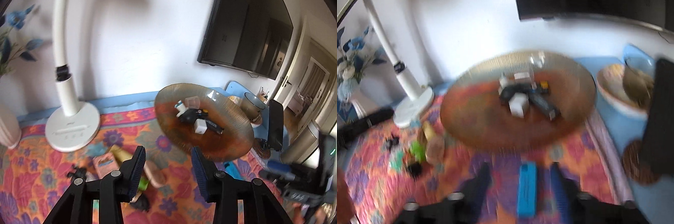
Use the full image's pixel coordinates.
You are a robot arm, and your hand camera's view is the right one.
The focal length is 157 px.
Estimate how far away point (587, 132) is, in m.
0.256
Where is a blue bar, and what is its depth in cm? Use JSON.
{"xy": [527, 189], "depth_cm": 19.5}
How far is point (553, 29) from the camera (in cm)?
37.6
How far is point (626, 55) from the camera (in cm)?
36.4
